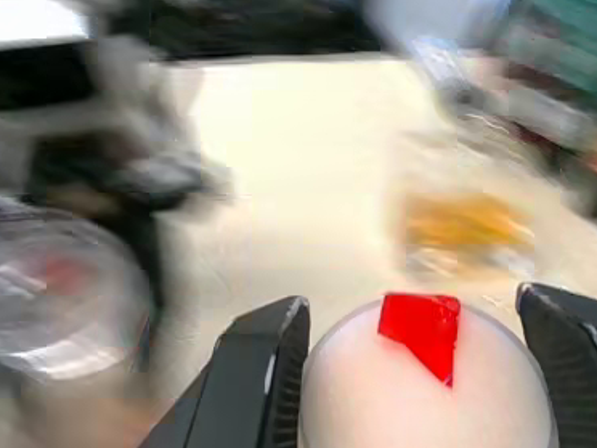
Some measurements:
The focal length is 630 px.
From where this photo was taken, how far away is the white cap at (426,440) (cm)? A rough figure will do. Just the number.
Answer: 8
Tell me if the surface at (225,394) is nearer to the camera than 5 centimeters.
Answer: nope
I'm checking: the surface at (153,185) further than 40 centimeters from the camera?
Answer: nope
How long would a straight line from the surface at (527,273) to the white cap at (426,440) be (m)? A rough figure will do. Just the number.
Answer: 0.40
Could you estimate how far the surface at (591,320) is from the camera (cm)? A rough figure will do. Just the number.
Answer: 8
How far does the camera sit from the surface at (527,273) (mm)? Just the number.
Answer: 446
